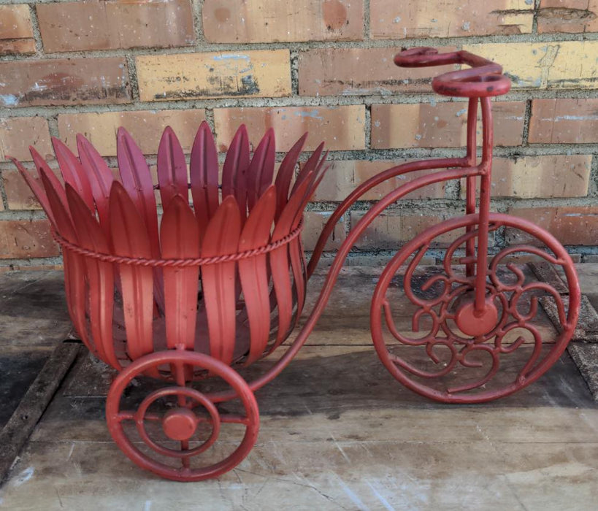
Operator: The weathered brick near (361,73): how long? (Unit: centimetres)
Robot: around 22.5 centimeters
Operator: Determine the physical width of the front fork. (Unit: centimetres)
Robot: around 2.7 centimeters
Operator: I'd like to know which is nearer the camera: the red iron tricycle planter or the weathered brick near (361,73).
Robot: the red iron tricycle planter
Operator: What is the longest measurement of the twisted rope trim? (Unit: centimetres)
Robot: around 25.2 centimeters
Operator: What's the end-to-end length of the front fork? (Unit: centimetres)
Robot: around 25.1 centimeters
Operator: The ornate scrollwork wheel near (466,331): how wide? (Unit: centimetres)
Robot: around 25.8 centimeters
